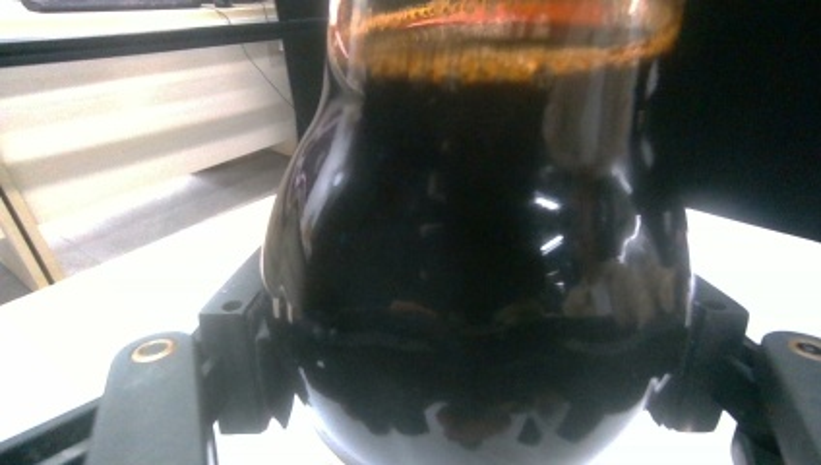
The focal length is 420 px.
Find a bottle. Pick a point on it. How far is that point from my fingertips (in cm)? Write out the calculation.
Where the fingertips would meet: pixel (446, 260), depth ≈ 11.4 cm
Bottle: pixel (477, 266), depth ≈ 5.9 cm
Forward = object depth - fingertip depth = 5.9 - 11.4 = -5.5 cm
Right of the fingertips ≈ 0.0 cm
Down from the fingertips ≈ -0.3 cm
Total distance = √(forward² + right² + down²) = √((-5.5)² + 0.0² + (-0.3)²) = 5.5 cm
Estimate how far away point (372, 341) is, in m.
0.064
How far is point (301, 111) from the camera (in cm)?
148.0
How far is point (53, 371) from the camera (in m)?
0.233
